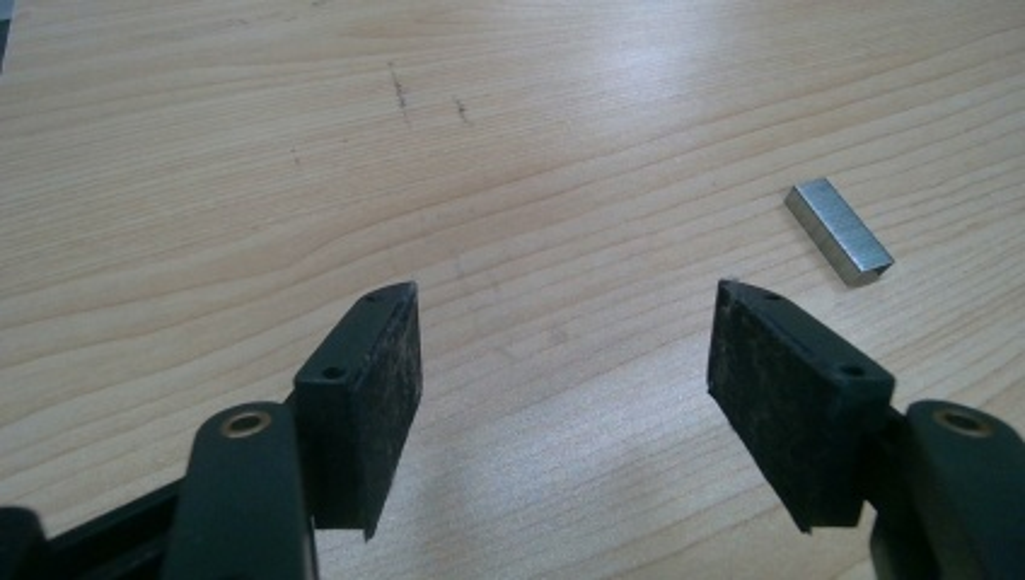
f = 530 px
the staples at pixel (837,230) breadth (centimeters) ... 1.4
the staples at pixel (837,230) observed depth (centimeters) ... 16.1
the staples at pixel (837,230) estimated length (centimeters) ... 3.8
